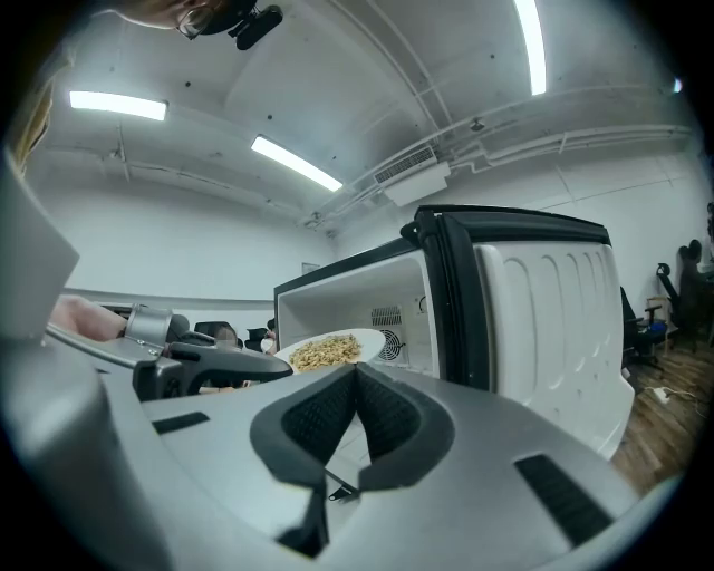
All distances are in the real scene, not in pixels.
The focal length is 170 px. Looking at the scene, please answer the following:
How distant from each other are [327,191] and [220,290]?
2.292 m

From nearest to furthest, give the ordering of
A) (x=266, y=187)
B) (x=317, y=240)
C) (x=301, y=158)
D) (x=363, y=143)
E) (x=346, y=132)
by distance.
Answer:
(x=301, y=158) < (x=346, y=132) < (x=363, y=143) < (x=266, y=187) < (x=317, y=240)

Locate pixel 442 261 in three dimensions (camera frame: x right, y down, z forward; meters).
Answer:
(0.067, -0.017, 0.123)

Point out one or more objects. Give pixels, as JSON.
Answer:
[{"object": "door", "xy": [537, 312]}, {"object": "plate", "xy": [370, 342]}]

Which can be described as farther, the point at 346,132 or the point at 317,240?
the point at 317,240

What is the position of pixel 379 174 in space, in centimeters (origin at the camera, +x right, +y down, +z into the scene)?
(30.8, -145.1, 199.5)

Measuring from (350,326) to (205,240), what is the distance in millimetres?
2546

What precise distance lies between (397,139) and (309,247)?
2379 mm

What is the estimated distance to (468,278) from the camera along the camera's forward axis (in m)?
0.112

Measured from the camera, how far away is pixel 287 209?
101.12 inches

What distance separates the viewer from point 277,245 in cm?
268.3

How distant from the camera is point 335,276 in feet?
0.860

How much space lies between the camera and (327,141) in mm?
1817

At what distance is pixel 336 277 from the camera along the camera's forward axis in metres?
0.260

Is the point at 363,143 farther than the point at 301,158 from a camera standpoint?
Yes

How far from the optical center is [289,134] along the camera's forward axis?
1.608m

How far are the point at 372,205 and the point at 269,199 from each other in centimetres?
177.5

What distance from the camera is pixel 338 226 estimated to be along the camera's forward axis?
3.530m
